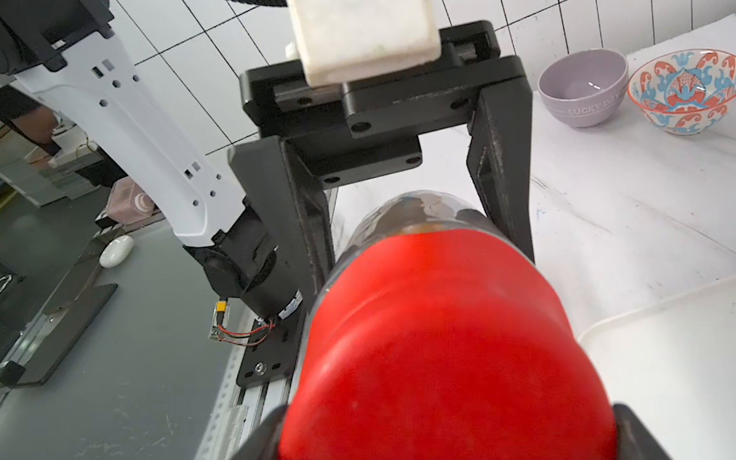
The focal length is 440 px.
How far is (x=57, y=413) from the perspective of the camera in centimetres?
67.6

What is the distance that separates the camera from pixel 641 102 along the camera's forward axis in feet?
1.513

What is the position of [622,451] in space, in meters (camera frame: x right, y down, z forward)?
(0.048, 0.039, 0.080)

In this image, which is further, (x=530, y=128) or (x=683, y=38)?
(x=683, y=38)

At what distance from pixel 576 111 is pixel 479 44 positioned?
1.309 ft

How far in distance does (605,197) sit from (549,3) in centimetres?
32.0

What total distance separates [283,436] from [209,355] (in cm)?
55.7

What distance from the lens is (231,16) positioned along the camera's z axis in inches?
25.96

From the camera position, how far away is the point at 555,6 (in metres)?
0.598

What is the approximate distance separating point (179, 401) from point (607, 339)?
1.574 feet

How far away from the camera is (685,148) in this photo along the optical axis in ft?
1.427

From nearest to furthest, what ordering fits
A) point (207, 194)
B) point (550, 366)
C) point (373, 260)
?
1. point (550, 366)
2. point (373, 260)
3. point (207, 194)

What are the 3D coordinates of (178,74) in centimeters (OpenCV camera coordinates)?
(-28.8, -23.2, 73.0)

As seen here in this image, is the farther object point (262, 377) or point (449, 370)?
point (262, 377)

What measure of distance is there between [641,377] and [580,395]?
31.9 centimetres

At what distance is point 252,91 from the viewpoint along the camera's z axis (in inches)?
6.84

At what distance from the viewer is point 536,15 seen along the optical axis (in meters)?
0.609

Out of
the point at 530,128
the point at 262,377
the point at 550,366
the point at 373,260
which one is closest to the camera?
the point at 550,366

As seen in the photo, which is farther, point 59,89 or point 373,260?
point 59,89

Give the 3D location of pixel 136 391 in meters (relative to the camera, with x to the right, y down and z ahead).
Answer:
(-0.275, 0.180, 0.628)

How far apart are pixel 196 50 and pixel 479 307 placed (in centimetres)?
73.3

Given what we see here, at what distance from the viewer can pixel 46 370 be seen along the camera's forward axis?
74.2 cm

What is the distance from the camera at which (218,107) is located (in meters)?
0.765
